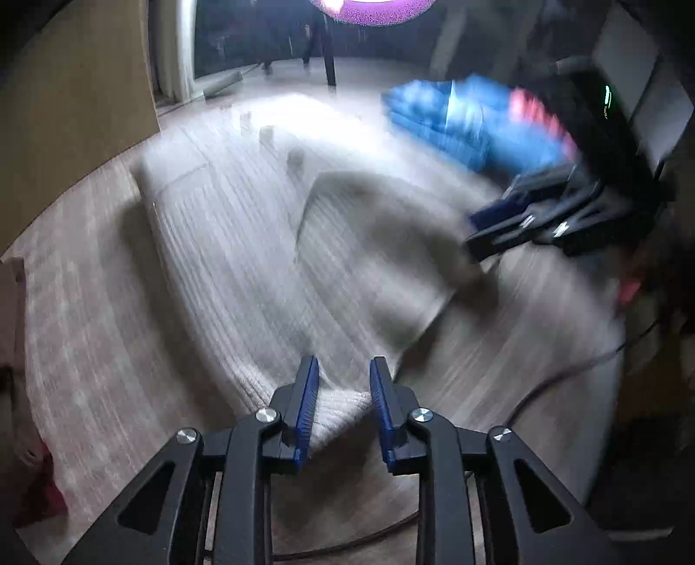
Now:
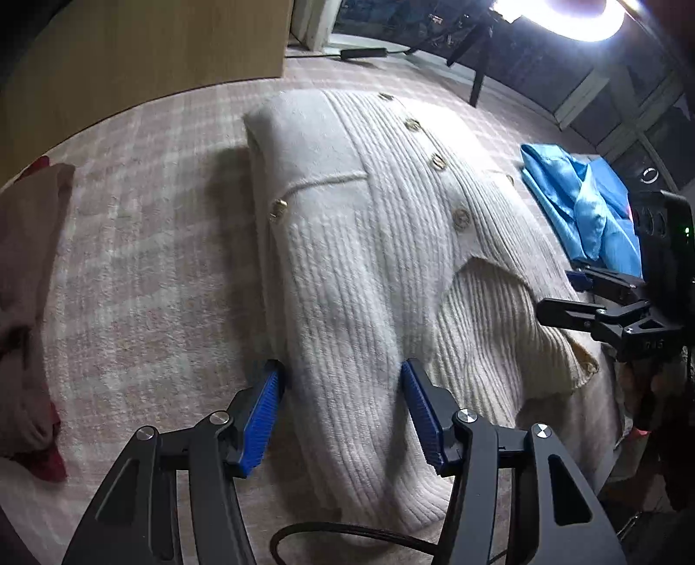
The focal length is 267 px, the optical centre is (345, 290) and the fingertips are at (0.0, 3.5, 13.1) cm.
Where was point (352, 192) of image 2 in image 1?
[197, 177]
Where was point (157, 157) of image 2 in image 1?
[81, 227]
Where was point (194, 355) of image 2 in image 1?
[137, 363]
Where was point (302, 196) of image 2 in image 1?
[164, 194]
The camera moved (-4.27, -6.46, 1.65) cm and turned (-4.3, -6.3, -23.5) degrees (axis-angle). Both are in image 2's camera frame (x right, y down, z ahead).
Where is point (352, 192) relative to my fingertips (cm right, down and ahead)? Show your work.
Match in image 1: (197, 177)
Lens distortion: too large to triangulate
Depth by eye ~ 12.5 cm
Right of the camera ~ 0.3 cm
Down from the camera ~ -4.8 cm
Offset = (right, down, depth) - fingertips = (0.3, -4.8, 12.5) - (0.0, 3.5, 13.1) = (0.3, -8.3, -0.6) cm
Would the fingertips close on that exact spot? no
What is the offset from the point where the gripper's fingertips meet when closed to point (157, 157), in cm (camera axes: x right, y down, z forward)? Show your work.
Match in image 1: (81, 227)
Lens distortion: too large to triangulate
Depth by eye ~ 17.1 cm
Right of the camera ~ -16.8 cm
Down from the camera ~ -11.9 cm
Offset = (right, down, depth) - fingertips = (-16.8, -11.9, 17.1) - (0.0, 3.5, 13.1) = (-16.8, -15.4, 4.0) cm
Would the fingertips close on that exact spot? no
